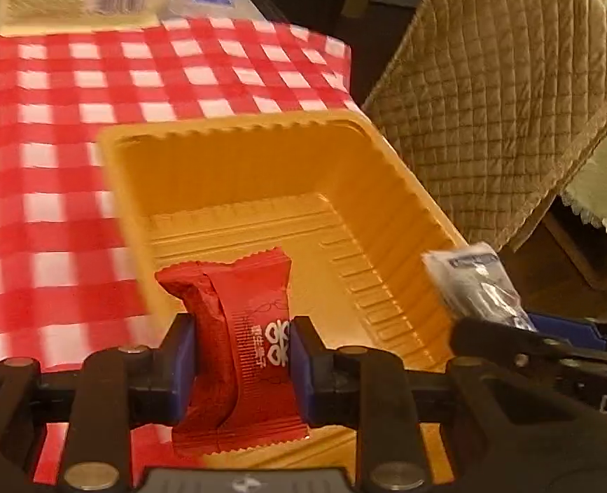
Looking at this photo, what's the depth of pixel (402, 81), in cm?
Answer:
96 centimeters
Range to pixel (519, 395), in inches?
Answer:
4 inches
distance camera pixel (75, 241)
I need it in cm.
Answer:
33 centimeters
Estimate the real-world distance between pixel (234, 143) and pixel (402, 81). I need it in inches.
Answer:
27 inches
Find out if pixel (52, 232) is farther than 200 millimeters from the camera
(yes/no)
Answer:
yes
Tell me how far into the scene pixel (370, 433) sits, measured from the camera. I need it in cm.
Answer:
8 centimeters
